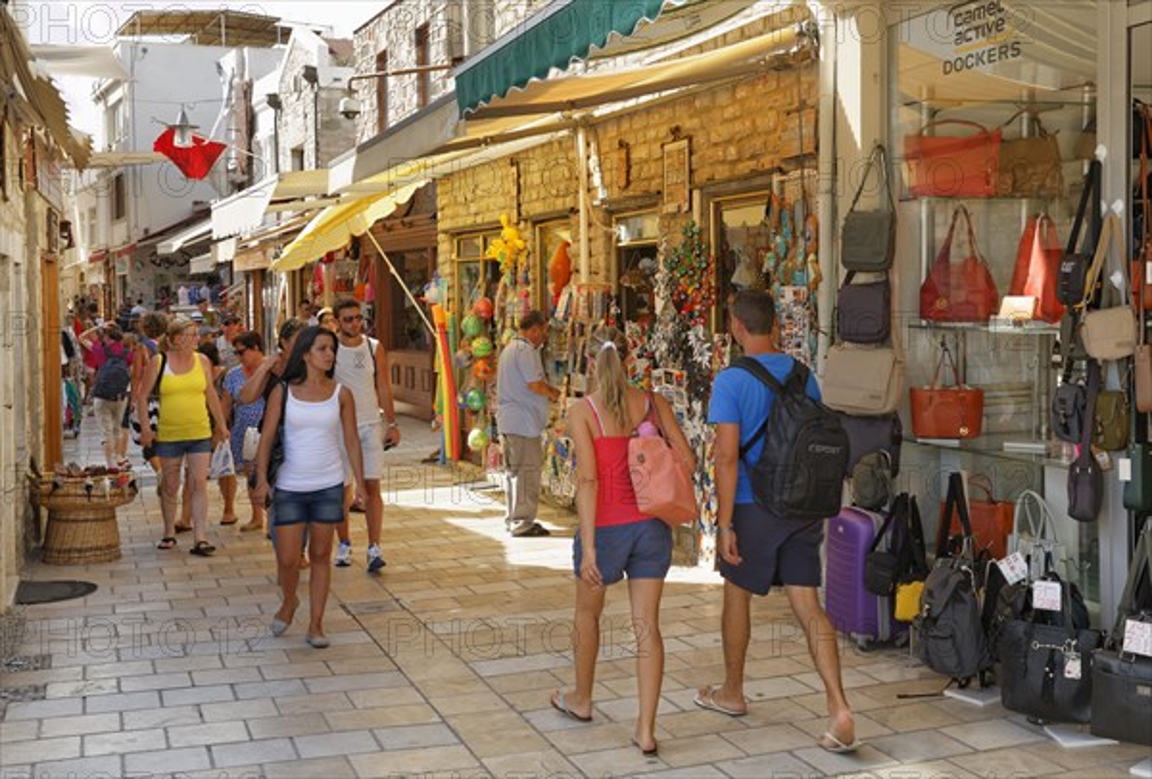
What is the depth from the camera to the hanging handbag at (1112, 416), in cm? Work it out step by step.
Opposite edges: (1112, 389), (1109, 451)
Real size parallel to the image plane: about 25.6 cm
Size in pixels = sqrt((1112 - 1109)^2 + (451 - 389)^2) = 62 px
Focal length: about 1360 px
Distance = focal length * real size / size in pixels = 1360 * 25.6 / 62 = 561.5 cm
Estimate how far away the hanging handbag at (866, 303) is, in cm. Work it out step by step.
Opposite edges: (852, 271), (852, 344)
Real size parallel to the image plane: about 36.8 cm
Size in pixels = 344 - 271 = 73 px
Distance = focal length * real size / size in pixels = 1360 * 36.8 / 73 = 685.6 cm
